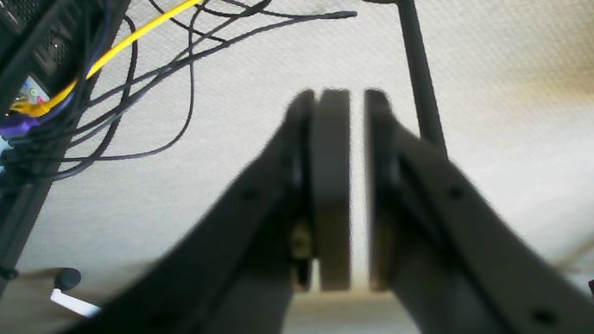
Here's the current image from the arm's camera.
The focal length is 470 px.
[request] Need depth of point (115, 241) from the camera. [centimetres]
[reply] Close to 142.4 cm.
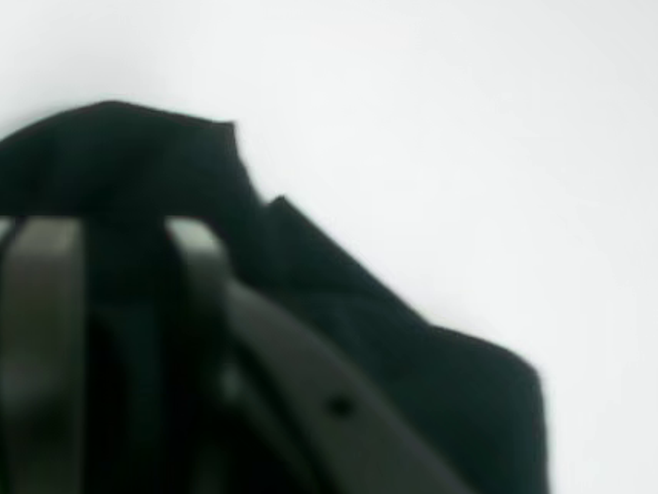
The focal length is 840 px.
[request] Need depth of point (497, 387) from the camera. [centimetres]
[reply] Close to 23.1 cm.
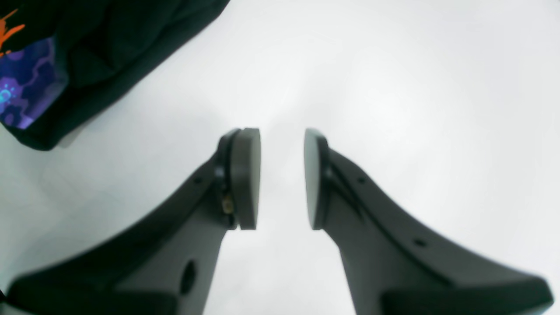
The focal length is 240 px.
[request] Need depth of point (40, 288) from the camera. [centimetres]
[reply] Close to 4.1 cm.
